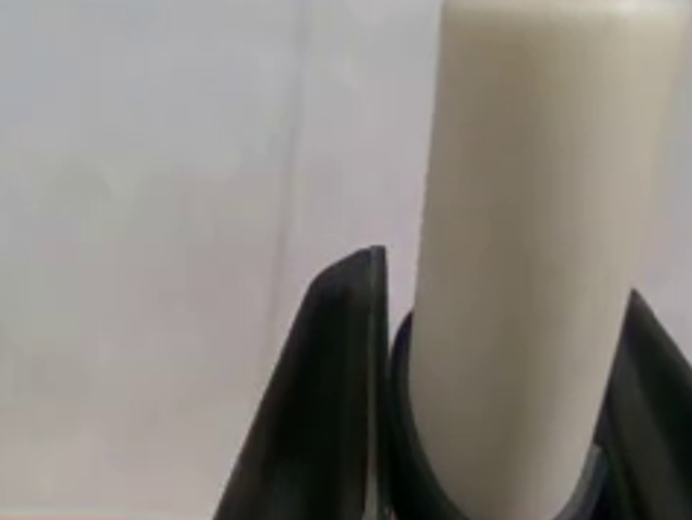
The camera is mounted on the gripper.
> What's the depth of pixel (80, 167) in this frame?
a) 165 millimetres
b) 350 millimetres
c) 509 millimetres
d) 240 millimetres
c
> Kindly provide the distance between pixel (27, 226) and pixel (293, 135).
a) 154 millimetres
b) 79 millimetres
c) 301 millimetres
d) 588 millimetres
a
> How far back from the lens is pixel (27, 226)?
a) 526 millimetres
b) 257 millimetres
a
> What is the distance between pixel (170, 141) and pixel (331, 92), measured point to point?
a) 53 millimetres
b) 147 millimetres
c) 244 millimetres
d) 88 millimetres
d
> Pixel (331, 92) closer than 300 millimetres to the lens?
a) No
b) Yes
a
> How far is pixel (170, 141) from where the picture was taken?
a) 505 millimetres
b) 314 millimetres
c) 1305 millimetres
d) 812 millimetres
a
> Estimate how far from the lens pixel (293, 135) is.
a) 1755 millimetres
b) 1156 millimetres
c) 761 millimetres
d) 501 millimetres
d
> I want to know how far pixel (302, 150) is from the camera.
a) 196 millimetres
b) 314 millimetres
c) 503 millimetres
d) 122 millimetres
c
